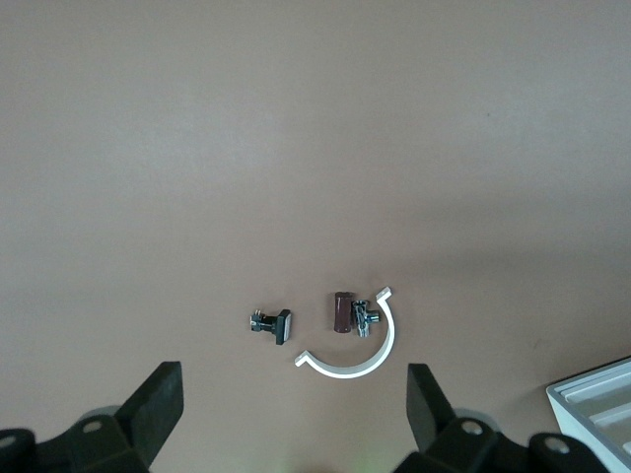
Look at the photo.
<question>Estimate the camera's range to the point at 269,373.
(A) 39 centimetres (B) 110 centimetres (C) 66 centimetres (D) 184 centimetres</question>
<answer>C</answer>
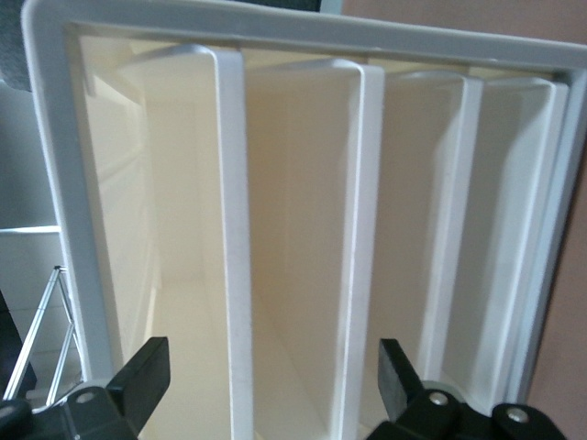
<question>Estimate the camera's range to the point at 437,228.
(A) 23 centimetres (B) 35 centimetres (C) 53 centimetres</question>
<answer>A</answer>
